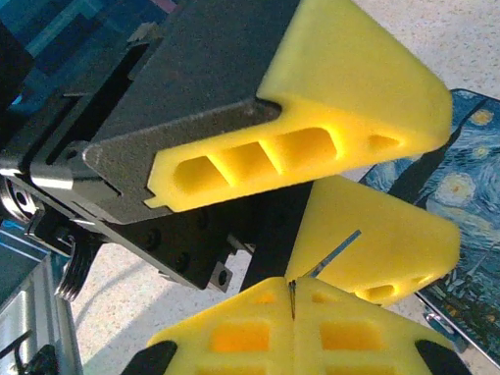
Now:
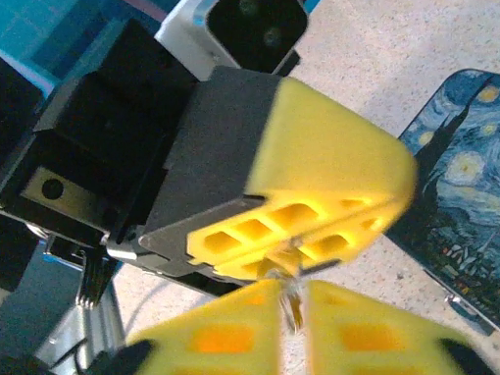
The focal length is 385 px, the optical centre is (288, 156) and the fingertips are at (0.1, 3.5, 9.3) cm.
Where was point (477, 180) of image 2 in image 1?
[468, 202]
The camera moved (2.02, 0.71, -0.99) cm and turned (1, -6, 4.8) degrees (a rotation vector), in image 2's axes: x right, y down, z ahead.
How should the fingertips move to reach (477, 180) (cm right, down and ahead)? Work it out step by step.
Match in image 1: (468, 202)
Lens distortion: small
Corrected for the turn = (468, 202) rotated by (-1, 6, -4.8) degrees = (524, 194)
Disparity in x = 524 - 477 = 47 px
Pixels from centre = 524 - 288 = 236 px
Depth = (focal length × move right - pixels from centre × move ahead) / disparity = (385 × 2.02 - 236 × (-0.99)) / 47 = (777.7 - (-233.64)) / 47 = 1011.34 / 47 = 21.5 cm
Right of the camera ≈ 10.7 cm
Down from the camera ≈ 1.4 cm
From the fingertips = (right, down, depth) - fingertips = (10.7, 1.4, 21.5) - (0.1, 3.5, 9.3) = (10.6, -2.1, 12.2) cm
If I closed now, would that point be between the fingertips? no
